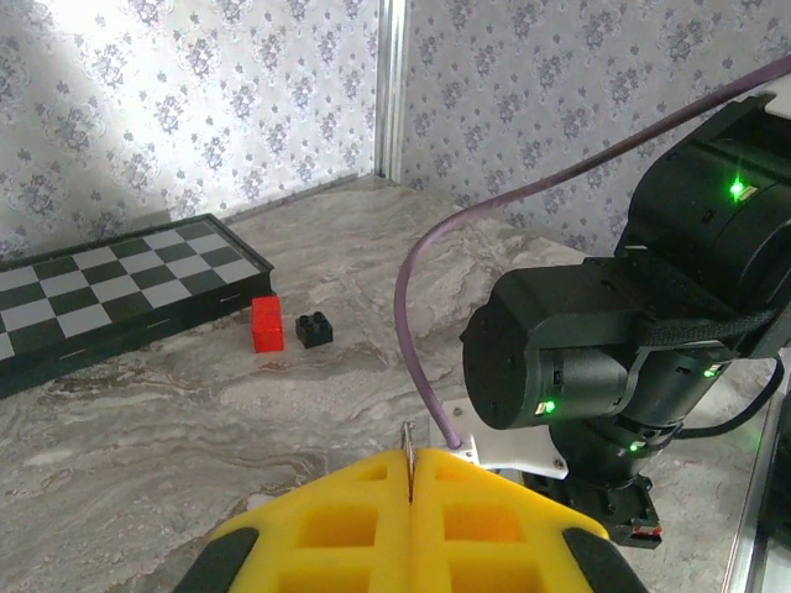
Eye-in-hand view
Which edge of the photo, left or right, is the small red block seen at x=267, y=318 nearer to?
Left
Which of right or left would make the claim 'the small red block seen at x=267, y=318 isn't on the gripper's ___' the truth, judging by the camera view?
Right
